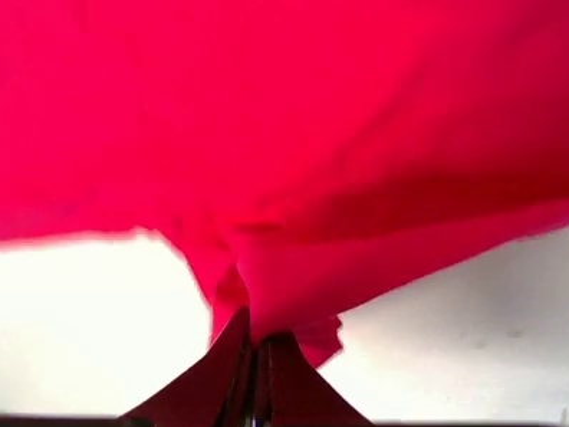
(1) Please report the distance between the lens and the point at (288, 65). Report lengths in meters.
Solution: 0.200 metres.
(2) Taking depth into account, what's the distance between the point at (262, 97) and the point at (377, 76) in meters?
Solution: 0.043 metres.
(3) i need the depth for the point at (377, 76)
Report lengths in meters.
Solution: 0.191 metres.
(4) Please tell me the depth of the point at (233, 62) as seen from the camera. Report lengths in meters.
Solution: 0.206 metres.
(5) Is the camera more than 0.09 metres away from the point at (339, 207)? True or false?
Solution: True.
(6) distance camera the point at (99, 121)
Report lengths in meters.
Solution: 0.244 metres.
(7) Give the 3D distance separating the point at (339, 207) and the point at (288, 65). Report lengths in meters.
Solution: 0.057 metres.
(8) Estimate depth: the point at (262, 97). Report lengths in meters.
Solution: 0.209 metres.
